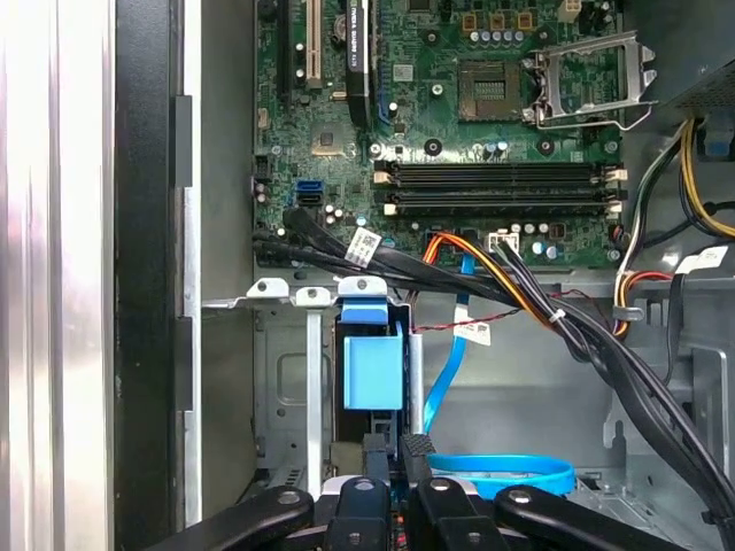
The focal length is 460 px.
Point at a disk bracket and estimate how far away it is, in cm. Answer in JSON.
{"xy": [373, 369], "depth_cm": 16.4}
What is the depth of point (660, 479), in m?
0.271
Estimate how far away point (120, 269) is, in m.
0.150
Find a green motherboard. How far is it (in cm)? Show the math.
Position in the image: (461, 114)
Edge pixels: (257, 127), (619, 135)
Apparent size = sqrt((619 - 257)^2 + (135 - 127)^2) = 362 px
Real size: about 24.3 cm
Distance = focal length * real size / apparent size = 460 * 24.3 / 362 = 30.9 cm
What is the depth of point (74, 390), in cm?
33.1
